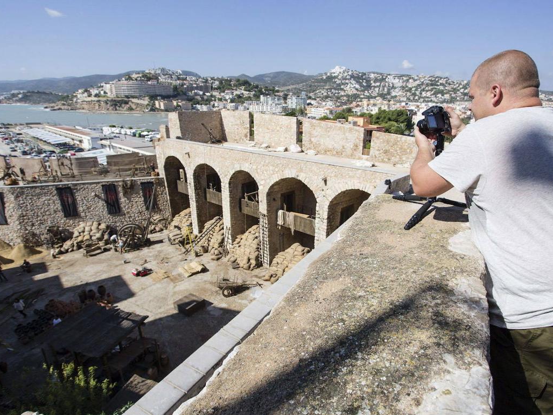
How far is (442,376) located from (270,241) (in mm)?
12323

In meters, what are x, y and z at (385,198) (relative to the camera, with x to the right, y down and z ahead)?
(1.53, -0.12, 4.25)

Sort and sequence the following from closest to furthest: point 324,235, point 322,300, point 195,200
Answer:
point 322,300, point 324,235, point 195,200

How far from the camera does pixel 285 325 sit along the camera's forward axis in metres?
1.89

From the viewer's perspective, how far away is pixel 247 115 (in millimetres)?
17538

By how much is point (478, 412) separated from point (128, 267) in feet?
52.4

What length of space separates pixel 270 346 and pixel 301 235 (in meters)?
12.8

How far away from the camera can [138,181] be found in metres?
18.7

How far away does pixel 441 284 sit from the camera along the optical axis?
2038mm

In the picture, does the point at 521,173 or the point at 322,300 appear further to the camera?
the point at 322,300

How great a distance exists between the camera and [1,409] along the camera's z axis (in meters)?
6.58

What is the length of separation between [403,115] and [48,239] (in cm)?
4187

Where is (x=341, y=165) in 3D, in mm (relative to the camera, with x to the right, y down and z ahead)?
(2103, -1336, 9880)

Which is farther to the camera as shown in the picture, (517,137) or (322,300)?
(322,300)

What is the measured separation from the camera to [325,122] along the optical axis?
12.6m

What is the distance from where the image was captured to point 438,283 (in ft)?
6.73

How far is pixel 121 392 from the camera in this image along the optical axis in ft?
21.6

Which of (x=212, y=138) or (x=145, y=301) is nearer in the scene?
(x=145, y=301)

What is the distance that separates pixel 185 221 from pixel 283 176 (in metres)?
9.20

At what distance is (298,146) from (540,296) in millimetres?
12649

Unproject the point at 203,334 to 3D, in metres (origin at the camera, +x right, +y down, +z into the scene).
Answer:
(-2.33, 4.13, 10.34)

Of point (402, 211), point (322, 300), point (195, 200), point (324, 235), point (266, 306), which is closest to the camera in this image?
point (322, 300)

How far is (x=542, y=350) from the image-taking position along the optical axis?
5.06ft
